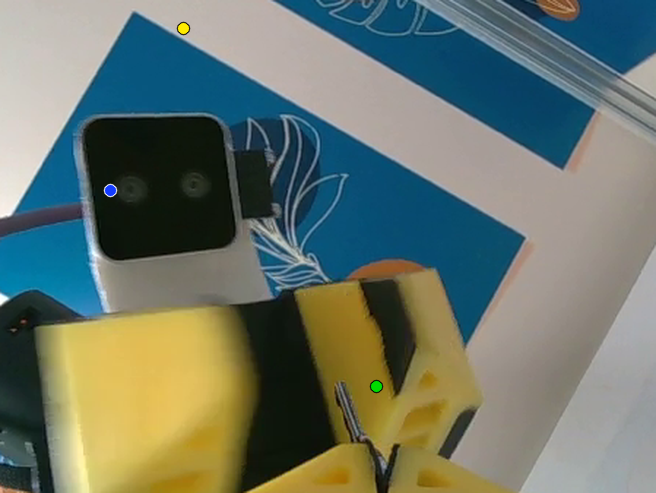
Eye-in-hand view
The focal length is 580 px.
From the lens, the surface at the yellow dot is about 80.7 cm away.
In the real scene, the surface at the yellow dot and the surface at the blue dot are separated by 70.9 cm, point to point.
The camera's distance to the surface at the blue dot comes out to 16.9 cm.
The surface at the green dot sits 11.3 cm from the camera.
